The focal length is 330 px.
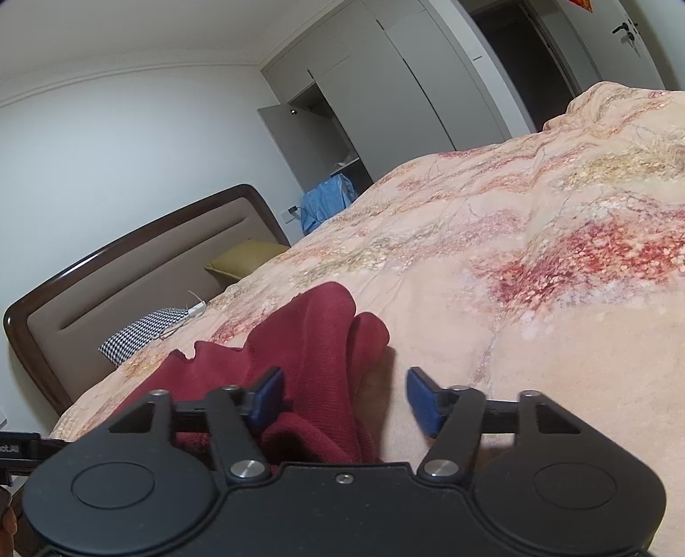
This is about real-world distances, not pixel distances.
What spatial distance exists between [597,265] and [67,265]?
2.062m

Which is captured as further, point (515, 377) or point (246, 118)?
point (246, 118)

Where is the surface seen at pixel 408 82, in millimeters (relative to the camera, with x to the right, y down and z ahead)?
(545, -1654, 2384)

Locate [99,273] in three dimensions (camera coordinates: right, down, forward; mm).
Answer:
(-1209, -40, 1320)

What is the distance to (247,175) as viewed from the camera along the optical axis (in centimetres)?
250.6

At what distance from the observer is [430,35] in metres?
2.095

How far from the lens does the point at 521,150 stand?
31.55 inches

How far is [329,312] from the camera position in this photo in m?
0.160

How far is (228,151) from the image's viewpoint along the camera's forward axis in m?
2.416

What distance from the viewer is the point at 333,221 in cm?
143.9

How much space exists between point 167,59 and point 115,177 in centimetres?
125.0

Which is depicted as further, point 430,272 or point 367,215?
point 367,215

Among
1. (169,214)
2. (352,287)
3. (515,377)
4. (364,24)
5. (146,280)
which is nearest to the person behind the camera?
(515,377)

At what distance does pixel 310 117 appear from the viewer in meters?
3.266

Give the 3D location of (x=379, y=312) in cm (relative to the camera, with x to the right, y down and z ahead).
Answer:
(3.4, 3.2, 30.6)

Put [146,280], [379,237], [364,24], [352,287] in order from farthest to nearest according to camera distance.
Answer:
1. [364,24]
2. [146,280]
3. [379,237]
4. [352,287]

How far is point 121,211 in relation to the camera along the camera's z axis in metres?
1.680

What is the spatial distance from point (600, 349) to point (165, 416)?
170 mm

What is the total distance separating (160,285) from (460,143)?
241.1 cm

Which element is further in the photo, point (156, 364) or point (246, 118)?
point (246, 118)

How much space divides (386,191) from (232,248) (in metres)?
1.037

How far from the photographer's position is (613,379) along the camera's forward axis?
0.314 feet

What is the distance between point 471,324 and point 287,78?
3.410 meters
